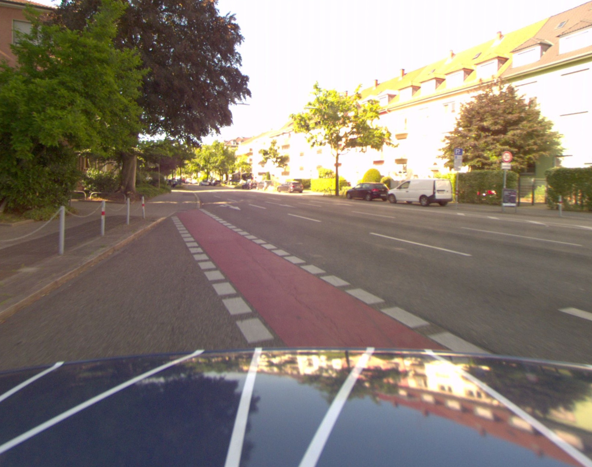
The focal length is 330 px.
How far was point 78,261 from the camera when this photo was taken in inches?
246

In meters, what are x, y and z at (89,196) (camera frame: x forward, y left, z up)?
(18.27, 12.30, 2.12)

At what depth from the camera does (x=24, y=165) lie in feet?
30.6

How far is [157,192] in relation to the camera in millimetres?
26234

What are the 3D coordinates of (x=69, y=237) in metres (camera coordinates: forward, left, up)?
(8.32, 6.06, -0.12)

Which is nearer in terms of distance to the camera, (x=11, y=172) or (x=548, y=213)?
(x=11, y=172)

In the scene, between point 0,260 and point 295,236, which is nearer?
point 0,260

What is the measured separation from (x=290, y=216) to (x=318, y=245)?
21.3 ft

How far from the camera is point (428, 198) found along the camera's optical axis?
21.9 metres

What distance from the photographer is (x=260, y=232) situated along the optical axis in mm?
10428

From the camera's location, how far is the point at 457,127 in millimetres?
26913

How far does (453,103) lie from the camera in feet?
117

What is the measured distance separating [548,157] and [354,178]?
73.6ft

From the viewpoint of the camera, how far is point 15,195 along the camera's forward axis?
9400mm

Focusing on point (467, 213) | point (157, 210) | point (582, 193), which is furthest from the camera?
point (582, 193)

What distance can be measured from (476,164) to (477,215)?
1152 cm

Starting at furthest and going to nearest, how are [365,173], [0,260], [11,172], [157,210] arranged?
[365,173] > [157,210] > [11,172] > [0,260]

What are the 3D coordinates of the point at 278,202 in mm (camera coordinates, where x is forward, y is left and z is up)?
(21691, 1266, 2030)

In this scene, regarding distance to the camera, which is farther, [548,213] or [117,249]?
[548,213]

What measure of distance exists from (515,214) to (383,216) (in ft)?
28.2

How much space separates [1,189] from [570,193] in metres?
25.9

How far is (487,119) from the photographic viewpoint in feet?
83.6

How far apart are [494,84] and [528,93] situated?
2.66 metres
